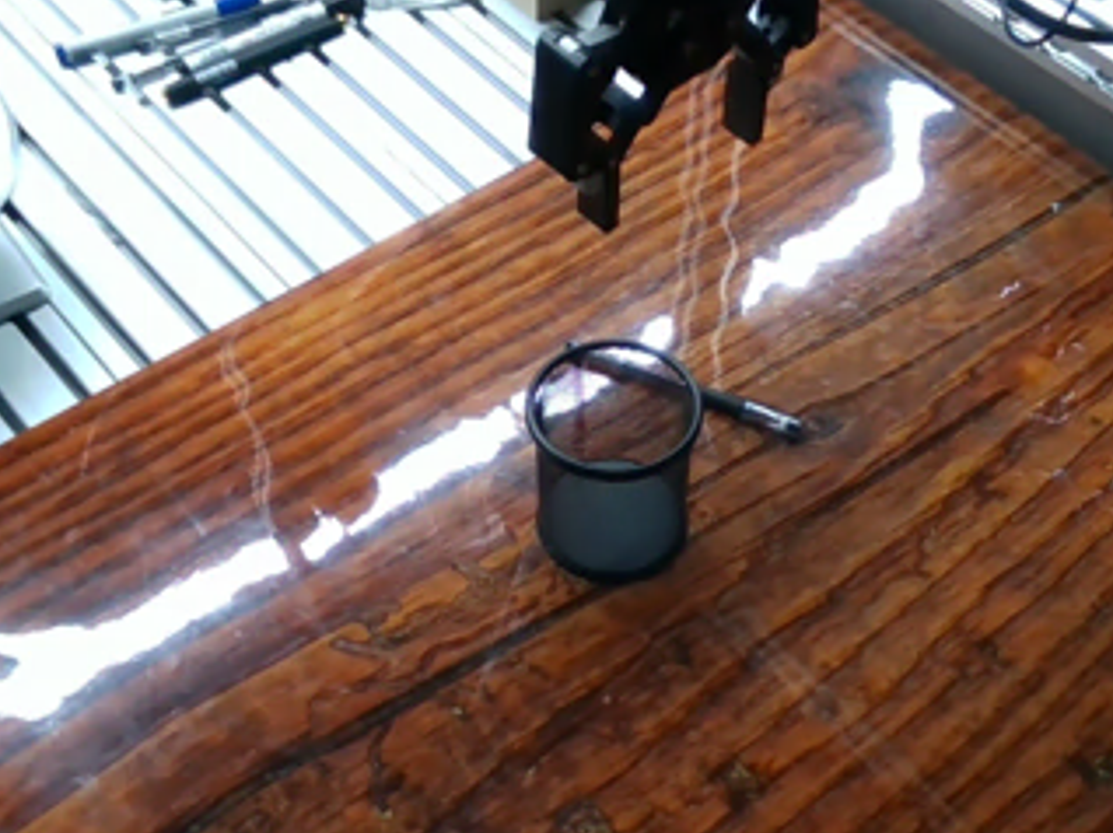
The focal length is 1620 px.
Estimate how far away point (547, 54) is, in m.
0.644
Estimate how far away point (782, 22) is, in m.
0.728
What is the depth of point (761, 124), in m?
0.749
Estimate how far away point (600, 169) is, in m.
0.694
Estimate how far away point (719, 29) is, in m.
0.682
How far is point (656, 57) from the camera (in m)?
0.664
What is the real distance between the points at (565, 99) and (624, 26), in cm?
3.7
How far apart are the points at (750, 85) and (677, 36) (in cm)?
8.7
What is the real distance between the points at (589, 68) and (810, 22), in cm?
13.4
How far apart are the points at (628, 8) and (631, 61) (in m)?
0.025
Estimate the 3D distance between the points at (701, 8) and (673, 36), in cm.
1.9
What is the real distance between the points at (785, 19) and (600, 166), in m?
0.116
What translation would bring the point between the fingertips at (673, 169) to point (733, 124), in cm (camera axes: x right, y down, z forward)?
2.9, -2.5, 1.8
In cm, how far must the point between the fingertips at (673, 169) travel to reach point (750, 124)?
4.3
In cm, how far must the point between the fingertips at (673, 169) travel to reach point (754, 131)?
4.3
